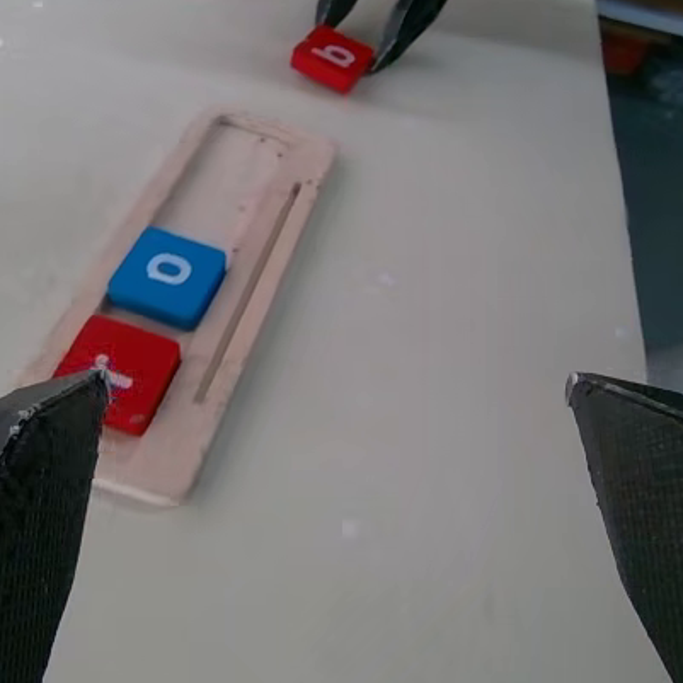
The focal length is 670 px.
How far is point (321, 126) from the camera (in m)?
0.30
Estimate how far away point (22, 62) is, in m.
0.30
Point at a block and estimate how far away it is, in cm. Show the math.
Position in the image: (167, 281)
Edges: (123, 262), (213, 294)
Size in the image = sqrt((213 - 123)**2 + (294 - 262)**2) = 96 px
Real size ~ 3.3 cm
Depth = focal length * real size / size in the image = 670 * 3.3 / 96 = 23.0 cm
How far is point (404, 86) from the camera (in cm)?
32.7
